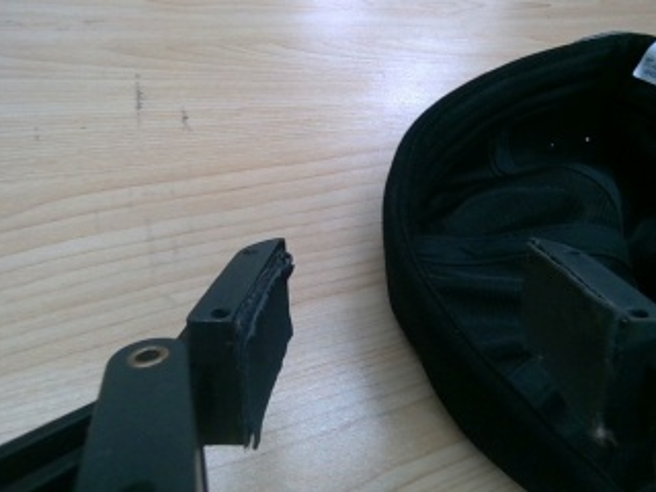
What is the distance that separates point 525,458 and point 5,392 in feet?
0.507

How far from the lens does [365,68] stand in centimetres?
27.6

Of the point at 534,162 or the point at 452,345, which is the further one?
the point at 534,162

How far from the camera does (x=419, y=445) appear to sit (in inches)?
5.79

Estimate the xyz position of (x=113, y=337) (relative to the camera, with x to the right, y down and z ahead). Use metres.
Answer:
(-0.073, 0.031, 0.157)

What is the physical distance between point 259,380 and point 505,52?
32.0 centimetres

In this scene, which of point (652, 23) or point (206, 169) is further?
point (652, 23)

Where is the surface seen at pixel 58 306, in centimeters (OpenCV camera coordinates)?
(-9.4, 2.1, 16.2)

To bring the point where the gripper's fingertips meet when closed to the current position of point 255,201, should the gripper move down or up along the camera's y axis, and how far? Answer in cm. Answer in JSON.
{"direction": "up", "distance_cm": 2.2}

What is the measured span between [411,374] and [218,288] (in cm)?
10.2

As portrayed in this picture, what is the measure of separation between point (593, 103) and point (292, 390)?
204 mm

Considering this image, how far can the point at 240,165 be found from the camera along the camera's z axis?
213mm

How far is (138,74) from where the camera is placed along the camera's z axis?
0.242m

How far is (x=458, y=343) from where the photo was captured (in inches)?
4.51

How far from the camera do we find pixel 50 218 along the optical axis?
183 millimetres

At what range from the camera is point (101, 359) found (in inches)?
6.00

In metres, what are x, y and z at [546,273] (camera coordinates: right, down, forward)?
(0.044, 0.006, 0.086)

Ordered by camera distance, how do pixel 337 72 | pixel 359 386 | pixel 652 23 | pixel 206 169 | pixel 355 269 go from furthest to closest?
pixel 652 23, pixel 337 72, pixel 206 169, pixel 355 269, pixel 359 386

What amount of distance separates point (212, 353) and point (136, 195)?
14.3cm

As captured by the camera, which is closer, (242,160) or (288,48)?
(242,160)

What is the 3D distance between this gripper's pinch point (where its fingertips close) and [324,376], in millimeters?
67

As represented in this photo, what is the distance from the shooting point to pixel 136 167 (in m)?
0.204

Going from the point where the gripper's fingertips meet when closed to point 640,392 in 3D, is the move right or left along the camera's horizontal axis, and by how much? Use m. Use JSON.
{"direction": "right", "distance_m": 0.032}

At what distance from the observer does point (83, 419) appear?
0.064 meters

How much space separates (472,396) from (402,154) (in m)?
0.097

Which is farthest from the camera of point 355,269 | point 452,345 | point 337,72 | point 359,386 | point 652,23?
point 652,23

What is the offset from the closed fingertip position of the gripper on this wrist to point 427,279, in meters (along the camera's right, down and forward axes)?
(0.012, 0.008, 0.021)
